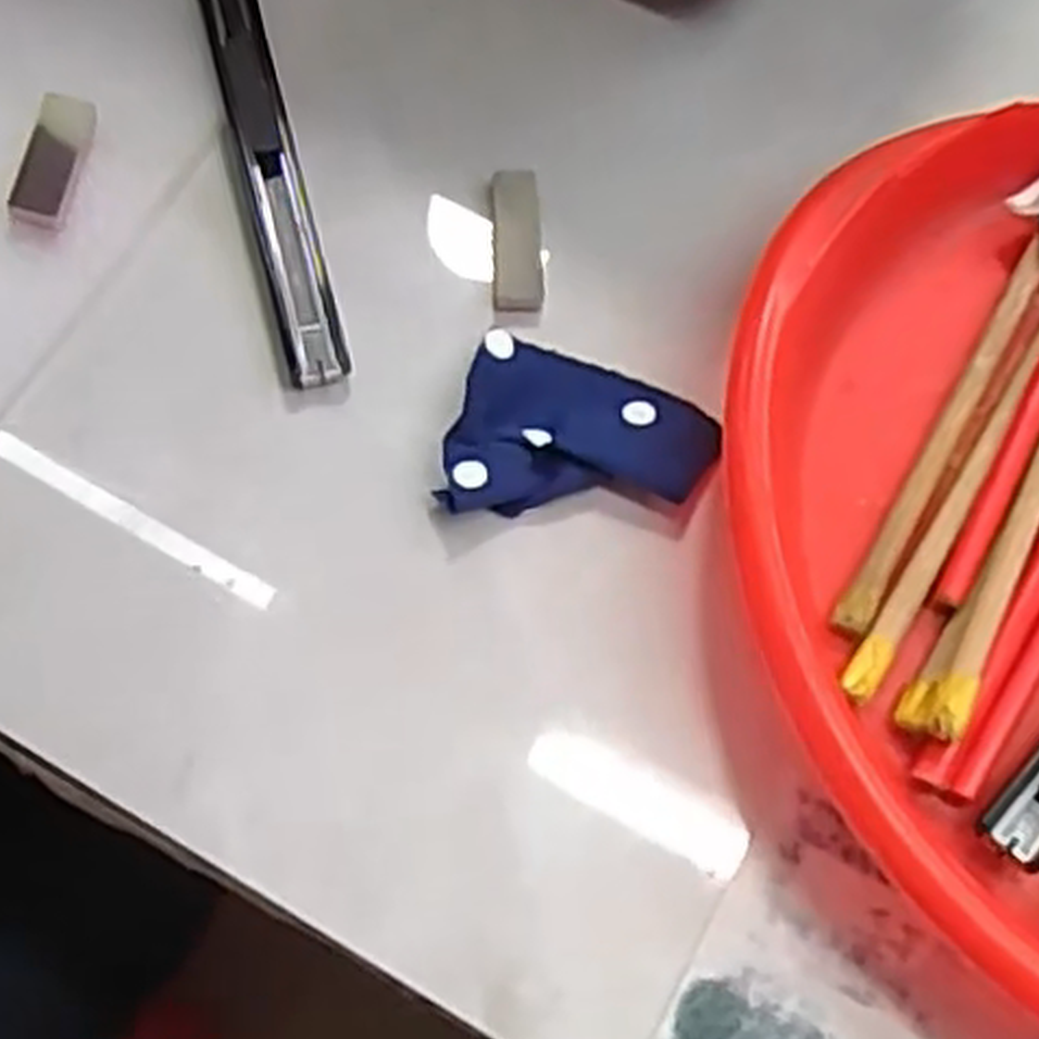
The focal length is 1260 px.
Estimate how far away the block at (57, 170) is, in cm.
31.8
